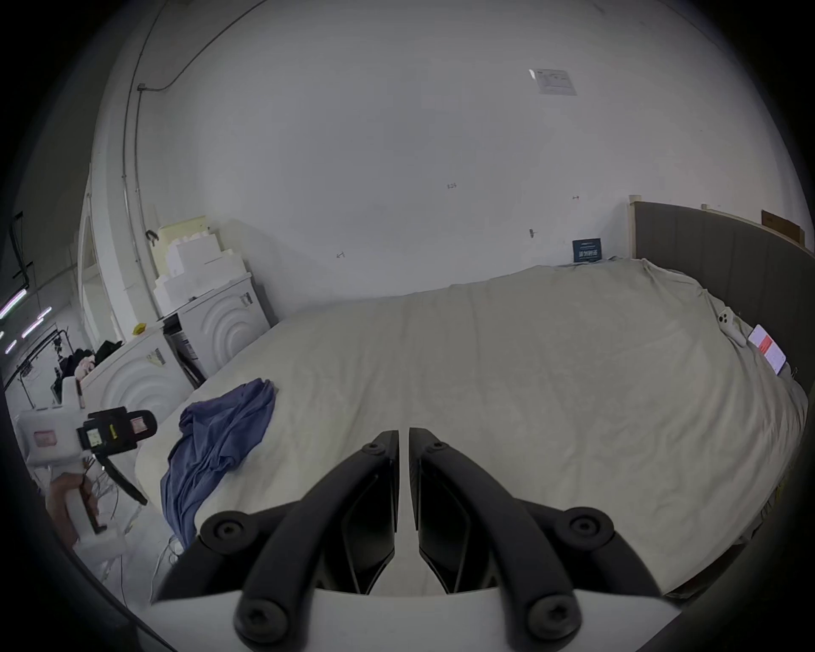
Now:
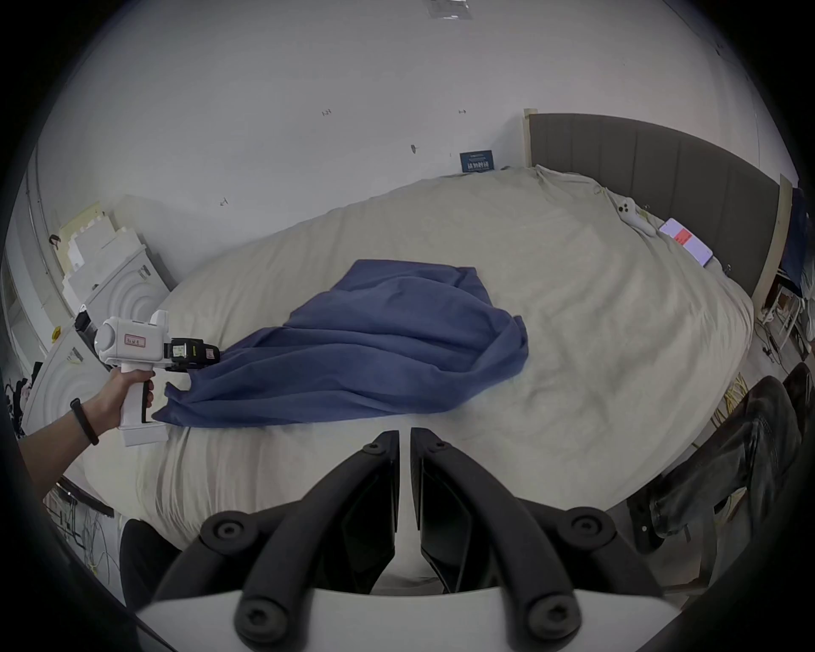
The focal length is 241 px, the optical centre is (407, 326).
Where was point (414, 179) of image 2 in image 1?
[530, 264]
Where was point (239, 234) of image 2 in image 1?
[351, 289]
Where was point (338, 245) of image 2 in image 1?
[479, 338]
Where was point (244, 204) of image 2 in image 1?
[361, 262]
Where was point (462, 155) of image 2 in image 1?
[575, 243]
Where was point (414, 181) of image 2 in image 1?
[529, 266]
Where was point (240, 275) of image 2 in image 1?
[365, 342]
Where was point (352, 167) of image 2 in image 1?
[473, 245]
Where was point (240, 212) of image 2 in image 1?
[356, 269]
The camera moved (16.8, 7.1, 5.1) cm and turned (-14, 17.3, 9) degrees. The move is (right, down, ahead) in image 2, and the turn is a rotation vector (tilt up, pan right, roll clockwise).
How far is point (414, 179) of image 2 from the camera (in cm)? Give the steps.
Match in image 1: (530, 264)
Lens distortion: too large to triangulate
Depth by eye ≈ 103.1 cm
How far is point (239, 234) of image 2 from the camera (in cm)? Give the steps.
Match in image 1: (351, 289)
Lens distortion: too large to triangulate
Depth by eye ≈ 102.2 cm
